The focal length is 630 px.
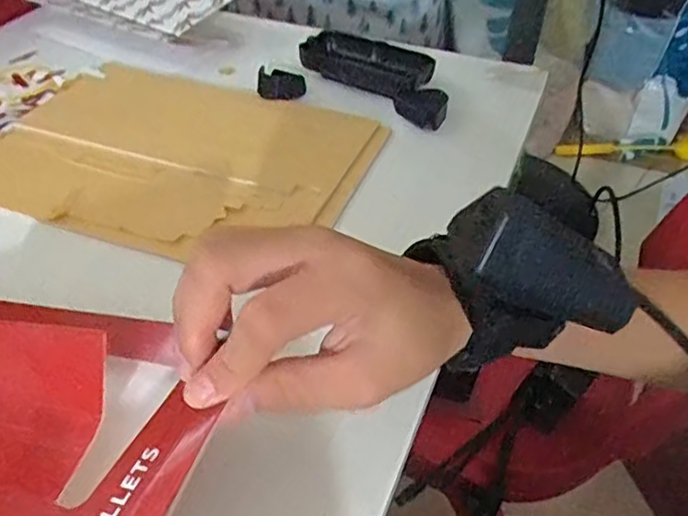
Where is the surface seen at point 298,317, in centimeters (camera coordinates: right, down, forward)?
(-1.4, 1.8, 19.3)

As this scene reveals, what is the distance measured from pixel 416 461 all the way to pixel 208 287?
0.427 meters

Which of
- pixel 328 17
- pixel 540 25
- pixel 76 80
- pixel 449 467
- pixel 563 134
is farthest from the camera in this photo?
pixel 563 134

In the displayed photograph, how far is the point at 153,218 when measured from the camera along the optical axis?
1.255 ft

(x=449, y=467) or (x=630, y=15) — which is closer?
(x=449, y=467)

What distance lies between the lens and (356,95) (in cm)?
51.7

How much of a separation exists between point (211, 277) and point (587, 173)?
55.28 inches

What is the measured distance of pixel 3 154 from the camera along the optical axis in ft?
1.410

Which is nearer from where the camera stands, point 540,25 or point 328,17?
point 540,25

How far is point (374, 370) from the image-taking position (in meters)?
0.218

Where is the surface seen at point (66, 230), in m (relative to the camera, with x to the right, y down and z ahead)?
(-0.167, -0.016, 0.376)

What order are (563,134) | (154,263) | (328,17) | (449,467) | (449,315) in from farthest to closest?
(563,134)
(328,17)
(449,467)
(154,263)
(449,315)

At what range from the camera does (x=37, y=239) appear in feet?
1.217

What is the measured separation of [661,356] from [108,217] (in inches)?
12.29

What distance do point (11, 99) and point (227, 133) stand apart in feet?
0.622

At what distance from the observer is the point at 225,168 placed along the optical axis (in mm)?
421

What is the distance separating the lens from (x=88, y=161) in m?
0.426

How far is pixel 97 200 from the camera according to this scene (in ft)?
1.288

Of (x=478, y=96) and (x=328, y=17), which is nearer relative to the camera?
(x=478, y=96)

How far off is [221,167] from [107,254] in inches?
3.91

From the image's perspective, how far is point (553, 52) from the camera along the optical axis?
131.6 centimetres

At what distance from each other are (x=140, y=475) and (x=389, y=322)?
94 mm

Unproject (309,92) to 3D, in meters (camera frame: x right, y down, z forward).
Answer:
(-0.028, -0.136, 0.518)
